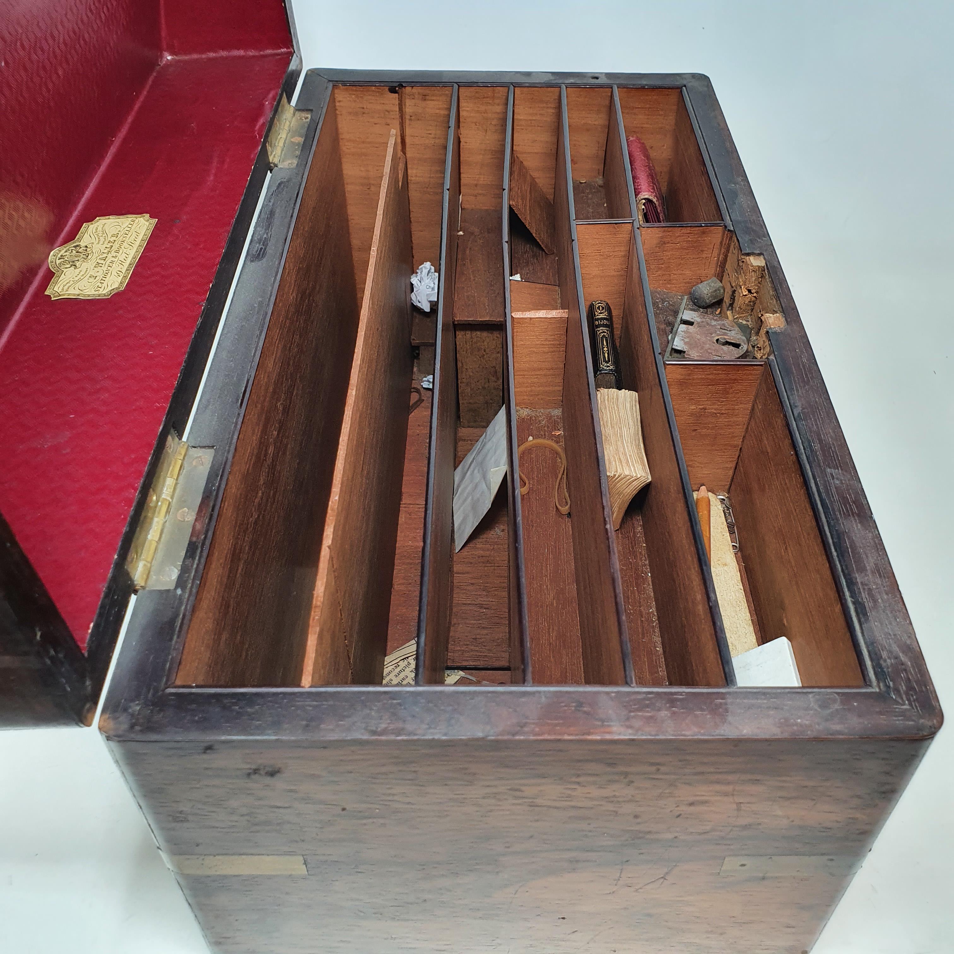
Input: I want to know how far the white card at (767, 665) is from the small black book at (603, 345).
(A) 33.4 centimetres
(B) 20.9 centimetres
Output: (B) 20.9 centimetres
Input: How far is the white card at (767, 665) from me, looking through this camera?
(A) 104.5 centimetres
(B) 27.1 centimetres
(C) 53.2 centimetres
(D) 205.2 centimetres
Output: (C) 53.2 centimetres
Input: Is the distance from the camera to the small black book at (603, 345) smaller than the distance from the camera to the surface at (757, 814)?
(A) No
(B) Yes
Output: (A) No
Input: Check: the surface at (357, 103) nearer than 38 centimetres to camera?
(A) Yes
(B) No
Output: (B) No
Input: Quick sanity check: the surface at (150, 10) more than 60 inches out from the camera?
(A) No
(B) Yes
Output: (A) No
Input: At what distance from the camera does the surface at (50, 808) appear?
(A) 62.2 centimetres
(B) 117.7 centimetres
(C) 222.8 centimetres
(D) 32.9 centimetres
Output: (A) 62.2 centimetres
